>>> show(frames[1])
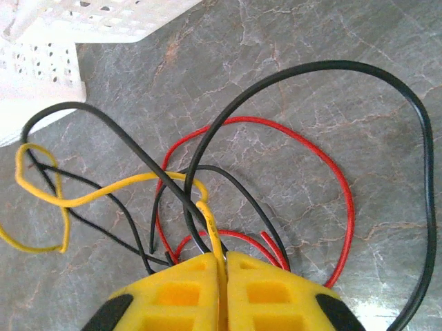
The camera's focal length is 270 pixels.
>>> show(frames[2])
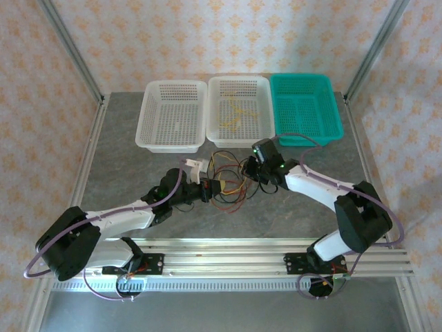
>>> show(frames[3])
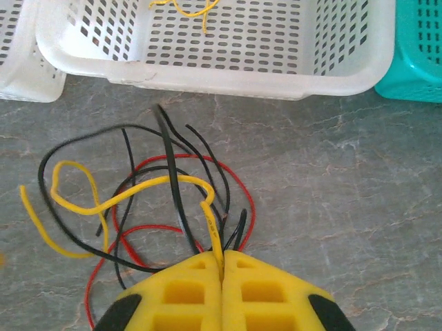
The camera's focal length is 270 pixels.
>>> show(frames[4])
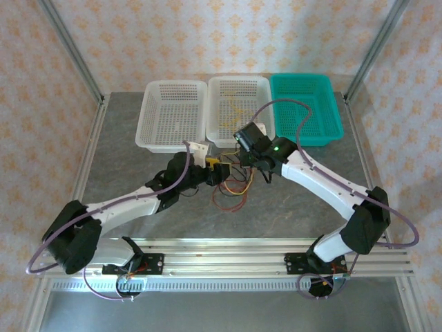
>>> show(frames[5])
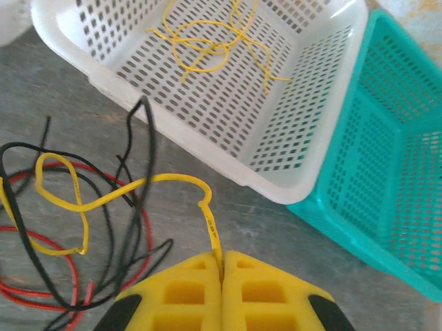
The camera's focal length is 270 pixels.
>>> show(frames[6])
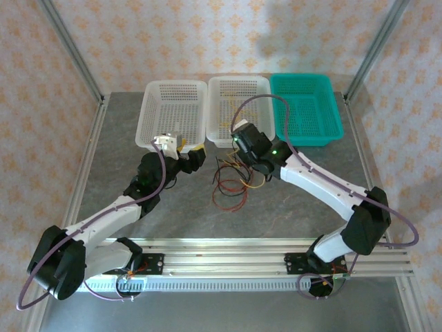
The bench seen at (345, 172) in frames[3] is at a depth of eleven inches.
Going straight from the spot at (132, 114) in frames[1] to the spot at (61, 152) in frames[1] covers five inches.
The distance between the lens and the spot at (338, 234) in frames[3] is eleven inches.
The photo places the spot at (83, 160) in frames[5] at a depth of ten inches.
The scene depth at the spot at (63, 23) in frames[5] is eight inches.
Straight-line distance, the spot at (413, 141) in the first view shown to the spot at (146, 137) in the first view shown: seven inches.
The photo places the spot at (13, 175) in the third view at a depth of eleven inches.
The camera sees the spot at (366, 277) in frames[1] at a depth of five inches.
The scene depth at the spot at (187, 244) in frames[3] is eleven inches.
